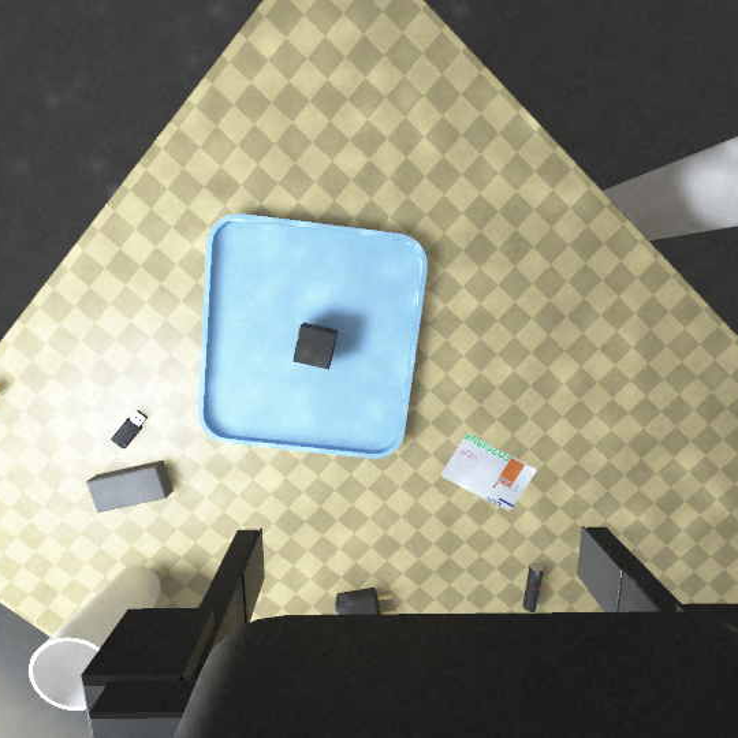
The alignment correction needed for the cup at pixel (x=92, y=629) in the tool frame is 24.7 cm left and 21.9 cm down.
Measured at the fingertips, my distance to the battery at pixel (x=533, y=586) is 42.3 cm.
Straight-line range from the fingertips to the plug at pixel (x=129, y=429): 40.0 cm.
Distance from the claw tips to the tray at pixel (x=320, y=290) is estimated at 32.5 cm.
